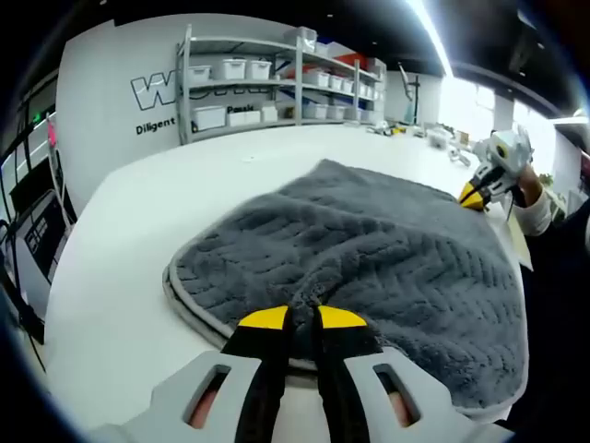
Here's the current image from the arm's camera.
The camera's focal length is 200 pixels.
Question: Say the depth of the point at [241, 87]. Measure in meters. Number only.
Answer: 2.25

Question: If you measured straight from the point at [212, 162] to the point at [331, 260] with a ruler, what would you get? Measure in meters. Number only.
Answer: 0.44

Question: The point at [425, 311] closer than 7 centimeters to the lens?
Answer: No.

